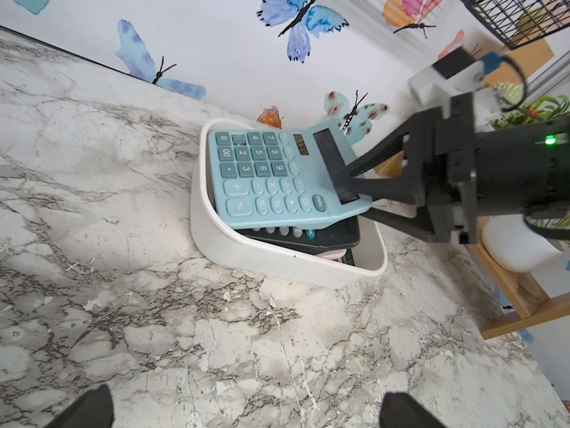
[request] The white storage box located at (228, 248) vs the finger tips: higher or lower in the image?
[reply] Higher.
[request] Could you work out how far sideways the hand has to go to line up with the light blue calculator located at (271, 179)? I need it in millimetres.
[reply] Right 25 mm.
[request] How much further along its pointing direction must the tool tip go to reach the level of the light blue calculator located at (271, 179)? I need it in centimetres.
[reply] 20.7 cm.
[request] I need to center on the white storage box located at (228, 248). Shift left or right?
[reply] Left.
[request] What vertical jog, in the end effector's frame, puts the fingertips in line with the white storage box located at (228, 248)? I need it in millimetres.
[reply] Down 41 mm.
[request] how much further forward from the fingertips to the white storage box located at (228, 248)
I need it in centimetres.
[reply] 17.5 cm.
